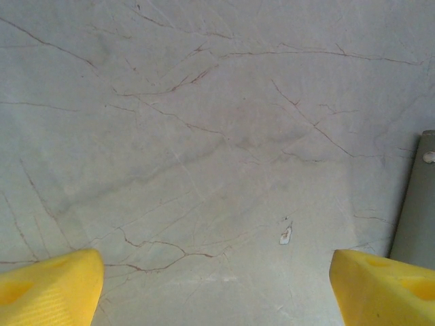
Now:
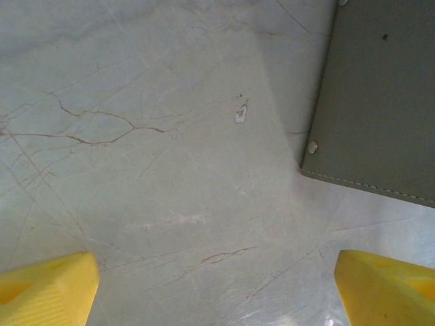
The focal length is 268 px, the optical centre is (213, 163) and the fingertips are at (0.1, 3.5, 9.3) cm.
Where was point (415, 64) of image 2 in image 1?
out of view
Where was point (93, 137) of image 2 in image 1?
[148, 264]
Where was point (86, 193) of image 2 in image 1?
[135, 318]
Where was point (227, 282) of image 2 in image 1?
out of view
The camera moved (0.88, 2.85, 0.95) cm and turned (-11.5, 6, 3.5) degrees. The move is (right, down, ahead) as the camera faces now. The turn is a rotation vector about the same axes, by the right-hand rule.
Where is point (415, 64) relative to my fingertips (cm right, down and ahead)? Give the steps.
In image 1: out of view, so can't triangulate
Estimated depth: about 10.2 cm
Right of the camera = (x - centre x) * depth / focal length = (415 - 213) * 10.2 / 268 = 7.7 cm
Down from the camera = (y - centre y) * depth / focal length = (64 - 163) * 10.2 / 268 = -3.8 cm
Offset = (right, down, depth) - fingertips = (7.7, -3.8, 10.2) - (0.1, 3.5, 9.3) = (7.6, -7.3, 0.9) cm
Is that point where the fingertips would close? no
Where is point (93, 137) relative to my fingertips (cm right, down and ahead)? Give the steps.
In image 1: (148, 264)
Lens distortion: small
With the camera's turn undone = (148, 264) rotated by (11.5, -6, -3.5) degrees = (126, 213)
Parallax in y = 213 - 137 = 76 px
Pixels from centre = 213 - 163 = 50 px
Depth = (focal length * move down - pixels from centre * move ahead) / parallax = (268 * 2.85 - 50 * 0.95) / 76 = (763.8 - 47.5) / 76 = 716.3 / 76 = 9.4 cm
Right of the camera = (x - centre x) * depth / focal length = (93 - 213) * 9.4 / 268 = -4.2 cm
Down from the camera = (y - centre y) * depth / focal length = (137 - 163) * 9.4 / 268 = -0.9 cm
Offset = (right, down, depth) - fingertips = (-4.2, -0.9, 9.4) - (0.1, 3.5, 9.3) = (-4.3, -4.4, 0.1) cm
Is that point where the fingertips would close? no
